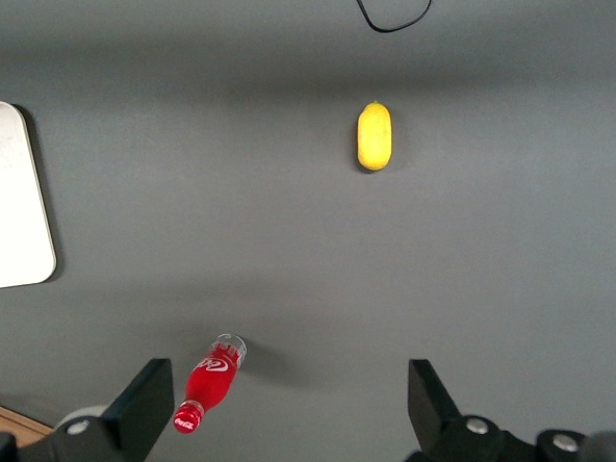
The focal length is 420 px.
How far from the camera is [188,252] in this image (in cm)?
59.2

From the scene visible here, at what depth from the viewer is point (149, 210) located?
58.6 cm

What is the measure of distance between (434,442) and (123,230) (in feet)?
1.862

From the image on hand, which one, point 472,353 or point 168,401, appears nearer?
point 168,401

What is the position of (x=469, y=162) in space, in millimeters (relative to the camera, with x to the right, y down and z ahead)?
(219, -93, 558)

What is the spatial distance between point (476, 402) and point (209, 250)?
0.457 meters

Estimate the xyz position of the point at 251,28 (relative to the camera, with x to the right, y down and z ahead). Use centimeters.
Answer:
(-7.4, -26.5, 54.1)

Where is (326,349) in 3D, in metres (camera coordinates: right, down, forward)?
(0.027, 0.174, 0.609)

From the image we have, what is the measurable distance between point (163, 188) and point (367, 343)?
1.205 feet

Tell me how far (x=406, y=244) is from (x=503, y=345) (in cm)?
20.9

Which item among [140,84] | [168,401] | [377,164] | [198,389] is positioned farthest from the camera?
[140,84]

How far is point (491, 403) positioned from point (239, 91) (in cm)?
58.1

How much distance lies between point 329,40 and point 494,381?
0.539 metres

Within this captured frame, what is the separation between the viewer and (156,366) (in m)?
0.132

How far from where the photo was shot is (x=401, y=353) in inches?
24.07

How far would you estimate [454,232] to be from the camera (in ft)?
1.881

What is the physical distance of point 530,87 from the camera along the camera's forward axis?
0.542 meters

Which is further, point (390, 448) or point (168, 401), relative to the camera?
point (390, 448)

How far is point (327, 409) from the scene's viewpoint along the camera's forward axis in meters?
0.625

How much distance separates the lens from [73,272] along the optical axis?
23.85 inches

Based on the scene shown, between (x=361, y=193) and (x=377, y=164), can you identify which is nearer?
(x=377, y=164)

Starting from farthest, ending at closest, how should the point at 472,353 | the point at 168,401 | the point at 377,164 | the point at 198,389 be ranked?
the point at 472,353 > the point at 377,164 > the point at 198,389 > the point at 168,401

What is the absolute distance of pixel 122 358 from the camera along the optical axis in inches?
24.64
